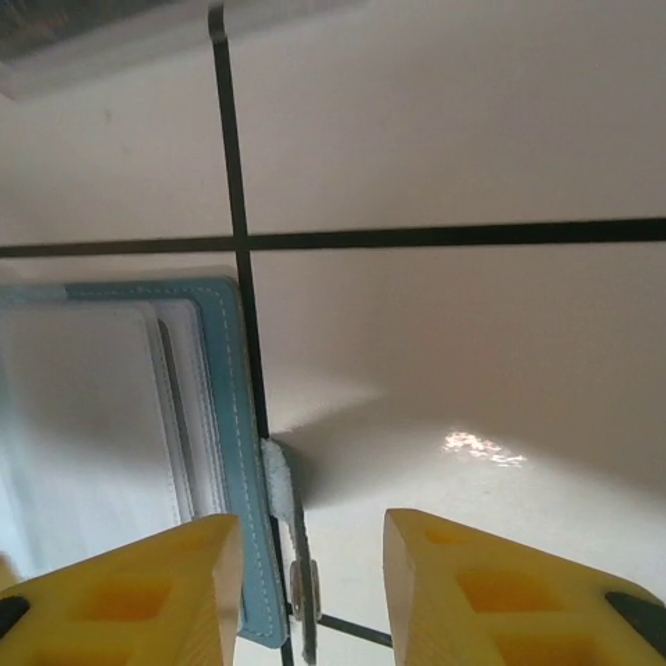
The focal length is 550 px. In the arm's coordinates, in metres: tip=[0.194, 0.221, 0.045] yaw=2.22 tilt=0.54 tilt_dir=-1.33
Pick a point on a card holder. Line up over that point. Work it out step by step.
Card holder: at (95, 401)
Going straight down, the gripper lands at: (385, 456)
Error right in the picture ≈ -0.079 m
Error up in the picture ≈ 0.003 m
Picture right, in the arm's axes = (cos(yaw), sin(yaw)) = (cos(2.22), sin(2.22)) = (-0.605, 0.797)
Picture up, in the arm's axes = (-sin(yaw), cos(yaw)) = (-0.797, -0.605)
Move = error right · picture right + error up · picture up = -0.079 · (-0.605, 0.797) + 0.003 · (-0.797, -0.605) = (0.045, -0.065) m
New position = tip + move = (0.194, 0.221) + (0.045, -0.065) = (0.239, 0.156) m
Length of the move = √(0.045² + (-0.065)²) = 0.079 m
Lined up already (within 0.02 m)? 0.079 ≥ 0.02, so no
